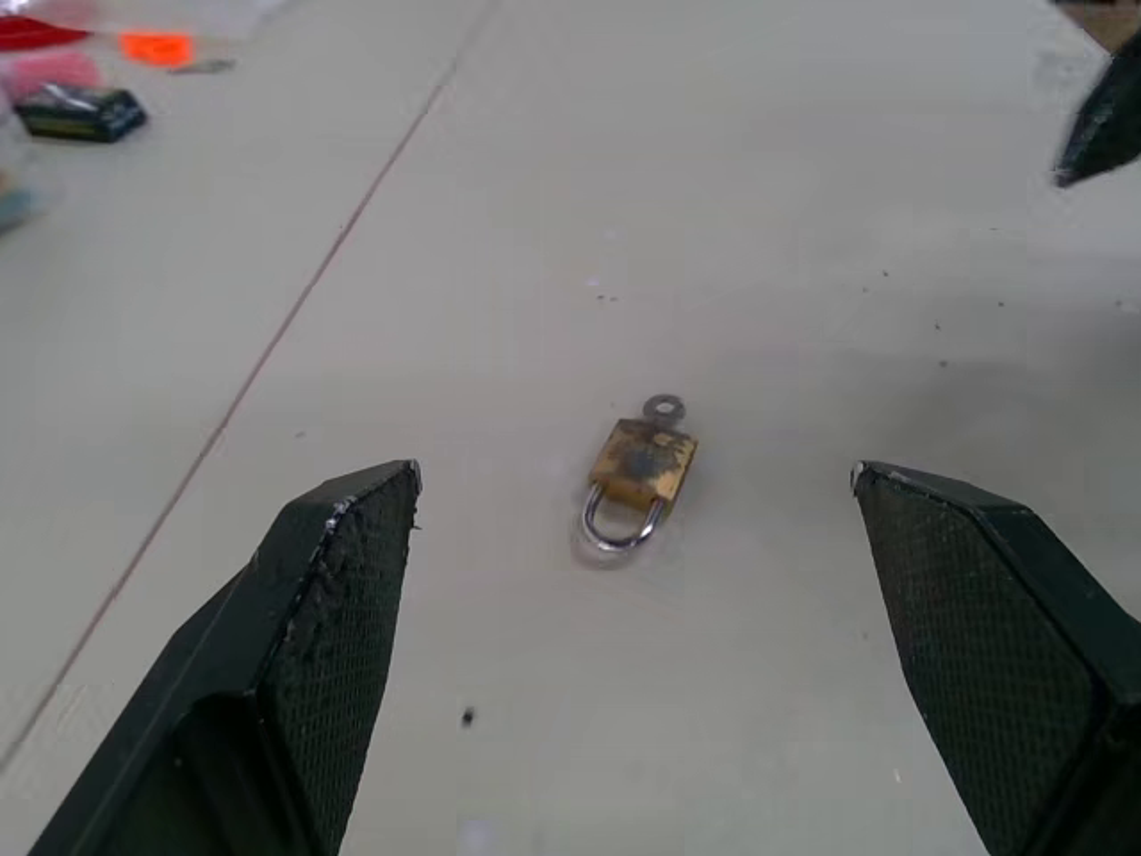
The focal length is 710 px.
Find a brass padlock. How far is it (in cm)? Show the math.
Pixel: (644, 462)
Edges: (599, 454), (677, 493)
Apparent size = sqrt((677 - 599)**2 + (493 - 454)**2) = 87 px
Physical size ~ 2.3 cm
Distance from the camera = focal length * physical size / apparent size = 710 * 2.3 / 87 = 18.8 cm
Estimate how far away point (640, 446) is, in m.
0.186
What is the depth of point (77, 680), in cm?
15.0
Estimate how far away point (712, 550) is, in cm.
17.0
